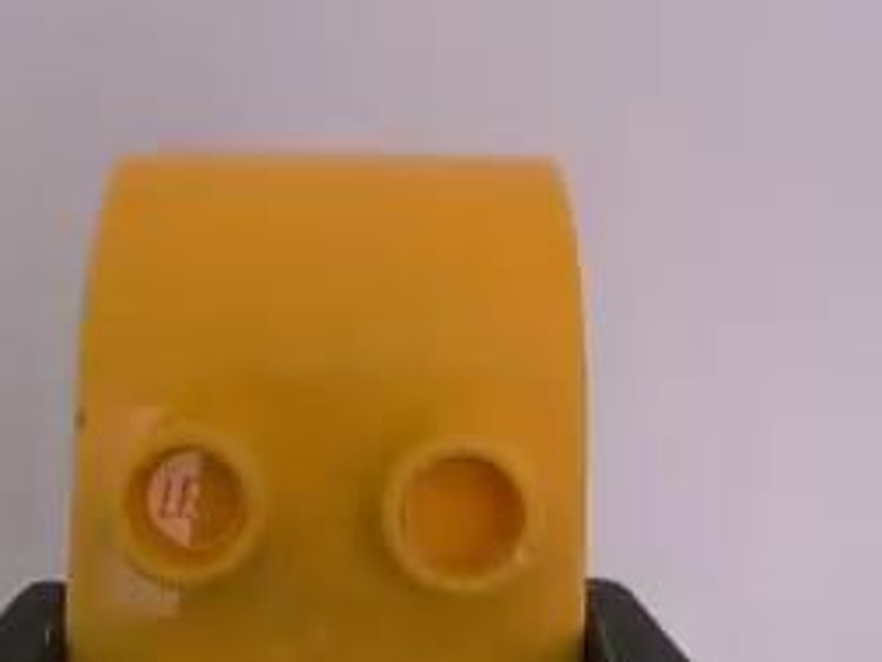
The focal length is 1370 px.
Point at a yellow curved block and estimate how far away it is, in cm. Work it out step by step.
Position in the image: (327, 530)
Opposite edges: (71, 574), (582, 579)
Apparent size = sqrt((582 - 71)**2 + (579 - 574)**2) = 511 px
True size ~ 3.2 cm
Distance from the camera = focal length * true size / apparent size = 1370 * 3.2 / 511 = 8.6 cm
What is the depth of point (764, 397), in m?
0.256
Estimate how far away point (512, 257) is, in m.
0.092
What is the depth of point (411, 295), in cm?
9.0
